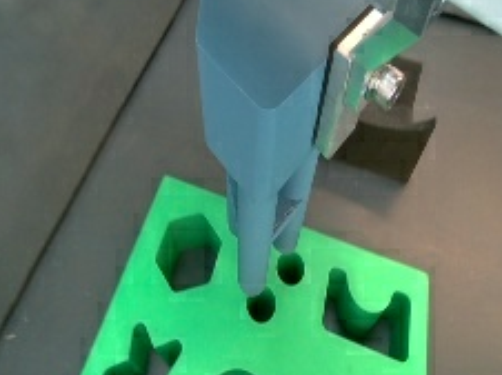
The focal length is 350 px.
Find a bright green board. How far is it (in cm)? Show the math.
Position in the image: (212, 338)
Endpoints: (112, 301), (427, 301)
Apparent span = 427 − 112 = 315 px
Actual span ≈ 24.0 cm
Depth = focal length × actual span / apparent span = 350 × 24.0 / 315 = 26.7 cm
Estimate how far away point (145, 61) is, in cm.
44.2
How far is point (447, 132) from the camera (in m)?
0.396
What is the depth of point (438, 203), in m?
0.355
